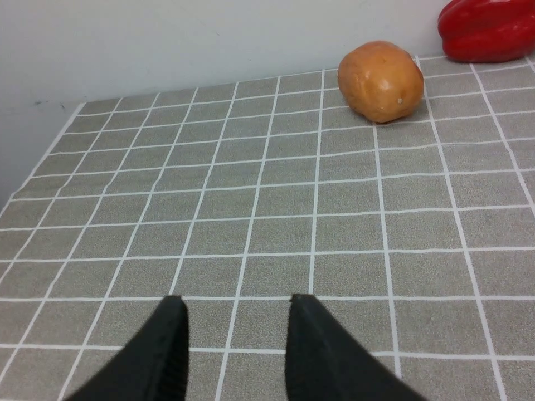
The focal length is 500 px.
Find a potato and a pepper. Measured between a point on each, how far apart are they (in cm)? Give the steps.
Potato: pixel (380, 80), depth ≈ 40.2 cm
Pepper: pixel (489, 28), depth ≈ 44.4 cm
Offset in the image plane ≈ 12.1 cm
Depth offset = 44.4 - 40.2 = 4.2 cm
Total distance = √(offset in the image plane² + depth offset²) = √(12.1² + 4.2²) = 12.8 cm
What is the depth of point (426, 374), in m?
0.256
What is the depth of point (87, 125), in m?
0.550
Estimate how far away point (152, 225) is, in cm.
39.4
